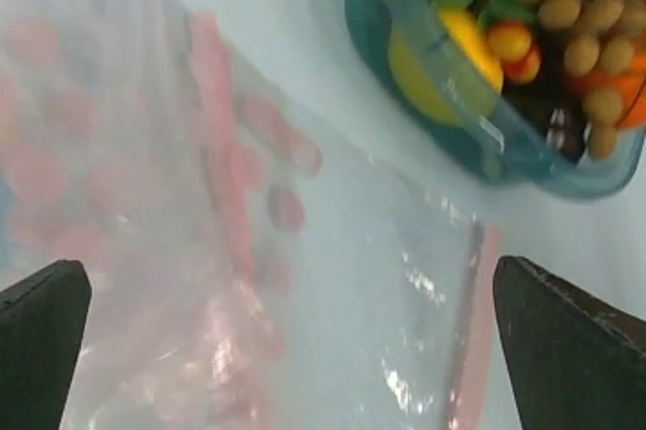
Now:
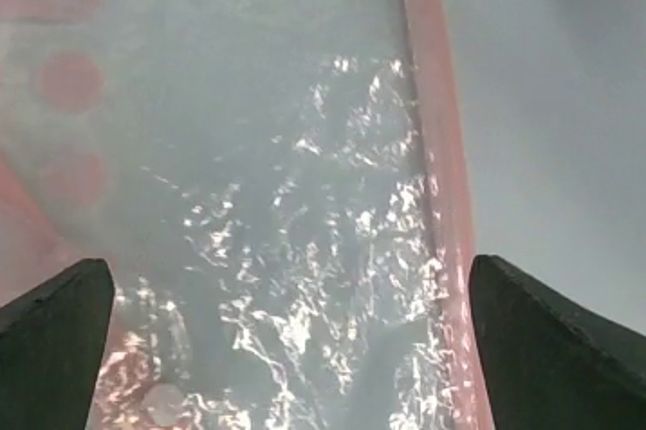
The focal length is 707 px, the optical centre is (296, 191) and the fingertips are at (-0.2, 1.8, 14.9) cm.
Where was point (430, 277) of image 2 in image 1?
out of view
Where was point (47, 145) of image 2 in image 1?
[265, 240]
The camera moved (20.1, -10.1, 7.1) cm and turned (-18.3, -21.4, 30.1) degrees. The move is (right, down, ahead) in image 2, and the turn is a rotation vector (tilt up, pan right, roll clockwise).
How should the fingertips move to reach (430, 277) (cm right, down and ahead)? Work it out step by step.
Same point in image 1: out of view, so can't triangulate
Estimated depth ~ 29.0 cm
Right of the camera = (x - centre x) * depth / focal length = (430 - 296) * 29.0 / 707 = 5.5 cm
Down from the camera = (y - centre y) * depth / focal length = (277 - 191) * 29.0 / 707 = 3.5 cm
From the fingertips = (right, down, depth) - fingertips = (5.5, 3.5, 29.0) - (-0.2, 1.8, 14.9) = (5.7, 1.7, 14.1) cm
Between the fingers? no
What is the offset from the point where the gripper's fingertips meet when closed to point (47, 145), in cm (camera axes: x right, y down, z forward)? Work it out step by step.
Same point in image 1: (265, 240)
Lens distortion: small
Without the rotation = (265, 240) rotated by (18.3, 21.4, -30.1) degrees = (500, -49)
Shift in x = 500 - 47 = 453 px
Pixels from centre = 500 - 296 = 204 px
Depth = (focal length * move right - pixels from centre * move ahead) / shift = (707 * 20.1 - 204 * 7.1) / 453 = (14210.7 - 1448.4) / 453 = 12762.3 / 453 = 28.2 cm
Right of the camera = (x - centre x) * depth / focal length = (47 - 296) * 28.2 / 707 = -9.9 cm
Down from the camera = (y - centre y) * depth / focal length = (145 - 191) * 28.2 / 707 = -1.8 cm
From the fingertips = (right, down, depth) - fingertips = (-9.9, -1.8, 28.2) - (-0.2, 1.8, 14.9) = (-9.7, -3.6, 13.3) cm
Between the fingers? no
